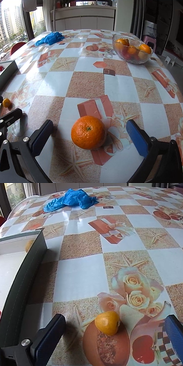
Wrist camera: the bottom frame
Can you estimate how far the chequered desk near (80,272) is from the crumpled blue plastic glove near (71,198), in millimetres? about 255 millimetres
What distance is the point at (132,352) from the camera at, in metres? about 0.091 metres
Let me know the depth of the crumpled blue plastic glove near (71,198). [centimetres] about 30.9 centimetres
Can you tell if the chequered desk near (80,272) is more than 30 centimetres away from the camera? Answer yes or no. no
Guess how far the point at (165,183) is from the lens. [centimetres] about 108.7 centimetres
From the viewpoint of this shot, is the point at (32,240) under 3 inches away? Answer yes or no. no
